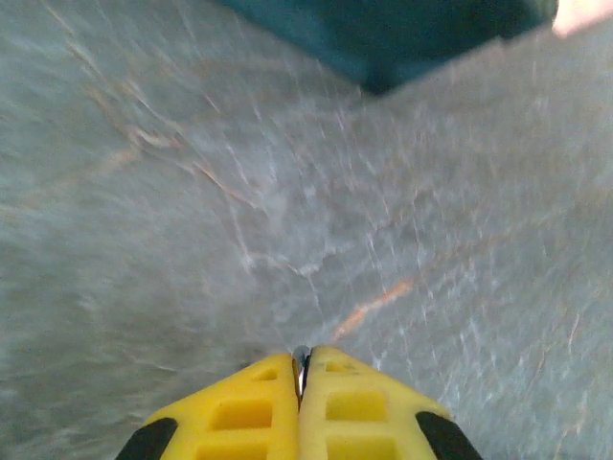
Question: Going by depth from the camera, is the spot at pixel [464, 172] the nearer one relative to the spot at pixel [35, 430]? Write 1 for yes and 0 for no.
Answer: 0

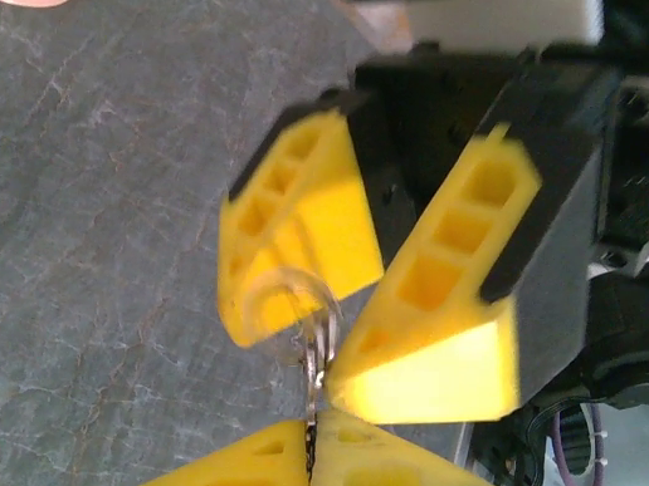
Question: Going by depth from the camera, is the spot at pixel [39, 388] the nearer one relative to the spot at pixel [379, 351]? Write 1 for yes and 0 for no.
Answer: 0

